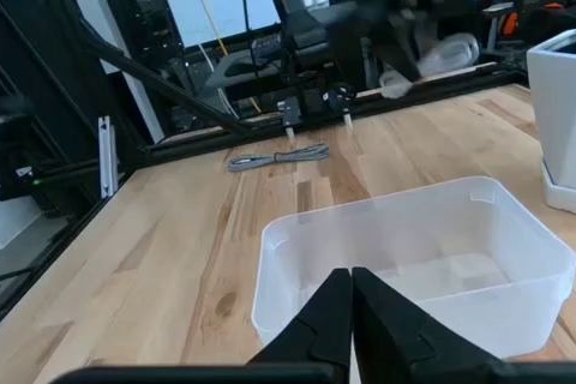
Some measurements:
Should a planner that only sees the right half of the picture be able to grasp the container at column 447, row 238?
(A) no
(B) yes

B

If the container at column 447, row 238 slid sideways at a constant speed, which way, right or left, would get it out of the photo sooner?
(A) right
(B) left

A

